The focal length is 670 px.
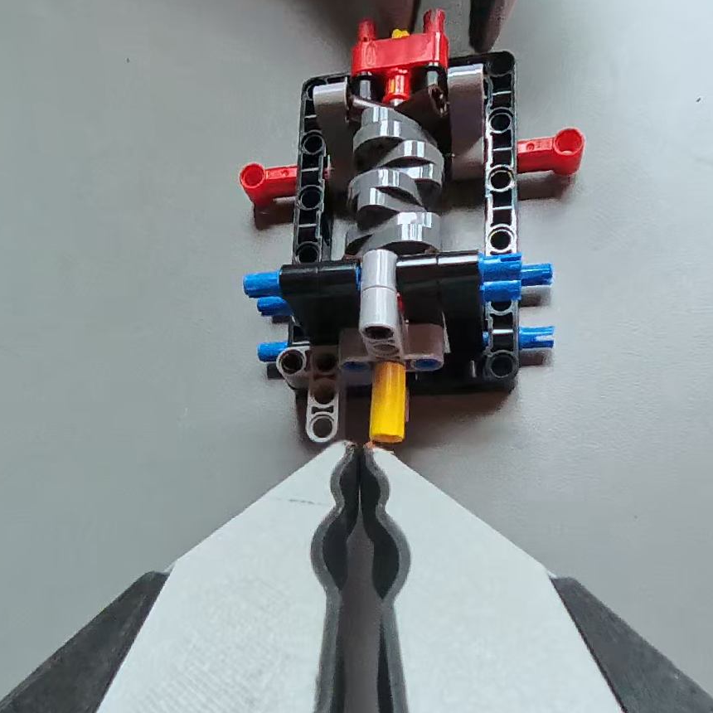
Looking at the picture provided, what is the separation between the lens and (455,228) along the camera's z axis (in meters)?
0.185

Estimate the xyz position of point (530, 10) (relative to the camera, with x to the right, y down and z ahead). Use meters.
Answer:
(0.048, -0.090, 0.211)

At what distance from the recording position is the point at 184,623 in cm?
8.1

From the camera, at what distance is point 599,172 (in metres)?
0.184

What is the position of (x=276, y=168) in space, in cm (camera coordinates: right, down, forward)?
(-2.1, -4.6, 19.5)

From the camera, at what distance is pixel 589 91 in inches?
7.69

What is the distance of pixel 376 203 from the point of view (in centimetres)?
15.5

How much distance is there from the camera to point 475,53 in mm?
208

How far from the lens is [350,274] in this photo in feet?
0.463

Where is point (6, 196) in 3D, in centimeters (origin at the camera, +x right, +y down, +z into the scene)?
(-10.8, -4.5, 22.5)

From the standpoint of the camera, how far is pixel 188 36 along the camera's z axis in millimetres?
235

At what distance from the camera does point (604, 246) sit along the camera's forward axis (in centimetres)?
17.5
